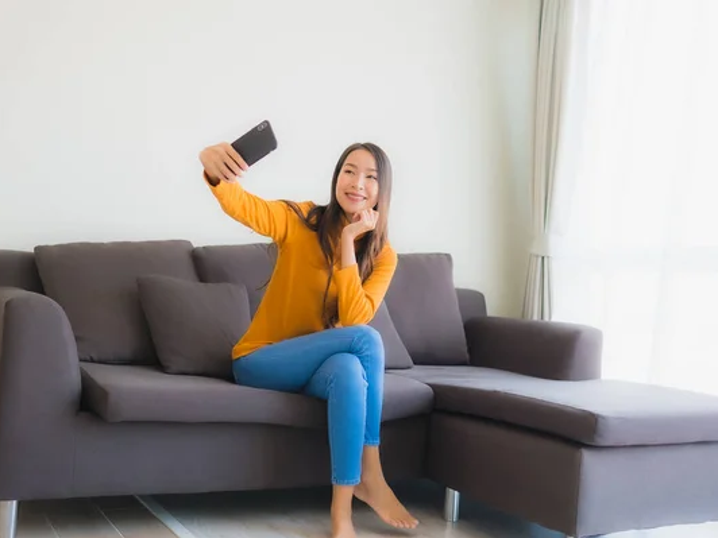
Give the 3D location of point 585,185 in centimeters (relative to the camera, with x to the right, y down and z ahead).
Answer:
(92, -34, 432)

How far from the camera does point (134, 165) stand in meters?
3.93

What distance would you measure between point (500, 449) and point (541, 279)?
1.57 m

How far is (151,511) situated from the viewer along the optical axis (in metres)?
3.27

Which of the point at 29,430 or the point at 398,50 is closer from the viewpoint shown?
the point at 29,430

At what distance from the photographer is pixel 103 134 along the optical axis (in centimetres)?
388

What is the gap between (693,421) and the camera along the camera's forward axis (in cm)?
287

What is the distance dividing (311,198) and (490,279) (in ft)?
3.10

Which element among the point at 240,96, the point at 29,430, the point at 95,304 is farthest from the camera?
the point at 240,96

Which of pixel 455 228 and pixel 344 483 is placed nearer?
pixel 344 483

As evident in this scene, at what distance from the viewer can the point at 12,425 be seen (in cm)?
278

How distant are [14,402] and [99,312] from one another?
0.71 m

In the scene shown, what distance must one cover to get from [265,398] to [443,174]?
1.81 m

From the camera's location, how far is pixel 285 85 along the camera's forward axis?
4.19m

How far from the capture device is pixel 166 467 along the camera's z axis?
9.72 feet

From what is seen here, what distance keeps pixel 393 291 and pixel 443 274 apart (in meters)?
0.24

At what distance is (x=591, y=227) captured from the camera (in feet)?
14.0

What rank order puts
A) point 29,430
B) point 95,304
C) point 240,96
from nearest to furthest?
1. point 29,430
2. point 95,304
3. point 240,96

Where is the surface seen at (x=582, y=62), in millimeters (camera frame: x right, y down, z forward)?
(910, -841, 4314)

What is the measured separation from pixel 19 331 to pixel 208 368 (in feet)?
2.38

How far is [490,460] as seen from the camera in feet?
10.1

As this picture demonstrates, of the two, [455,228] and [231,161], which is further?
[455,228]

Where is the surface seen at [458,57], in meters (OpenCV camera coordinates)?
(0.43, -0.91, 4.55)
